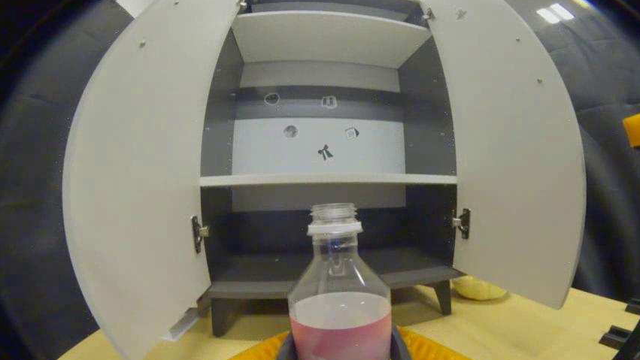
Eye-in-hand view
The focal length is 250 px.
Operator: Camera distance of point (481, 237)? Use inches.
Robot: It's about 13.5 in away.
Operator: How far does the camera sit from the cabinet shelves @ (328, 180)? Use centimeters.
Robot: Somewhere near 38.4 cm.
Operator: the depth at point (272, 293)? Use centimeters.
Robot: Depth: 35.8 cm.
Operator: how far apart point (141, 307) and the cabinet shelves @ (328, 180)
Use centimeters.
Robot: My estimate is 33.1 cm.
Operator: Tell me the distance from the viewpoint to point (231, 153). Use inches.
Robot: It's about 26.0 in away.
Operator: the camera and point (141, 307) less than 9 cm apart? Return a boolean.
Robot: False
